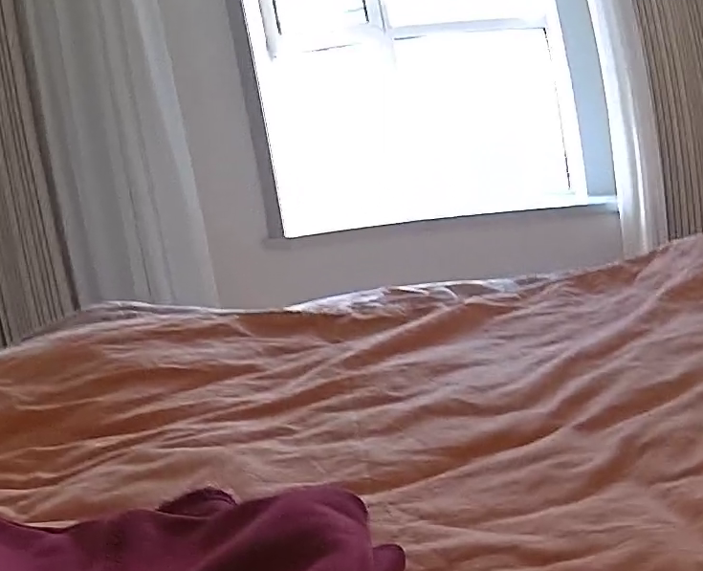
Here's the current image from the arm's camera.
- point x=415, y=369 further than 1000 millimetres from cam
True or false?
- False.
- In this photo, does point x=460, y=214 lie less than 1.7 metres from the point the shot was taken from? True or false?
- False.
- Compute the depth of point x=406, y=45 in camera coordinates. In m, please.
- ~3.011 metres.
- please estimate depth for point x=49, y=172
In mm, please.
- ~2678 millimetres.
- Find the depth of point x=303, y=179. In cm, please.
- ~300.9 centimetres.
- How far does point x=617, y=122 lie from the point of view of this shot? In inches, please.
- ~101.8 inches.
